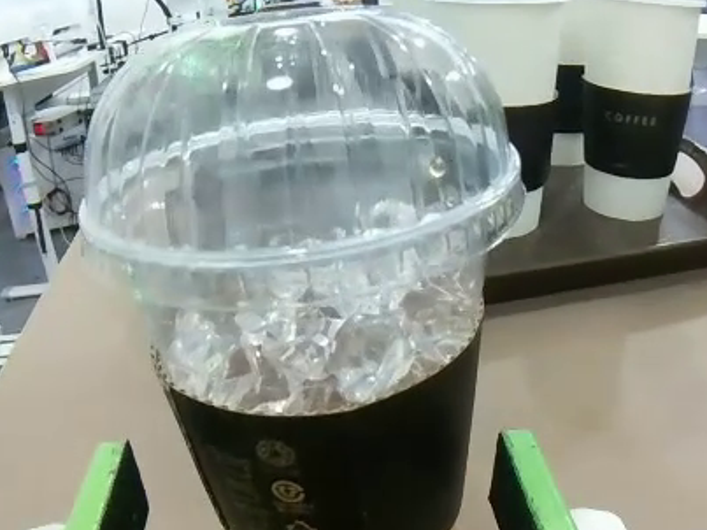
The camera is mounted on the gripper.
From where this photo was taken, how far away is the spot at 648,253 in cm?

32 centimeters.

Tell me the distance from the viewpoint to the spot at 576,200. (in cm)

43 centimeters.

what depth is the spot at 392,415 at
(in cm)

12 centimeters.

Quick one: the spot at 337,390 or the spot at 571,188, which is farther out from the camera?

The spot at 571,188.

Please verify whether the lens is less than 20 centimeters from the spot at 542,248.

No.

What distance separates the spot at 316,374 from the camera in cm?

11 centimeters.

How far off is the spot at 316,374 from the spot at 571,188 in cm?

38 centimeters.

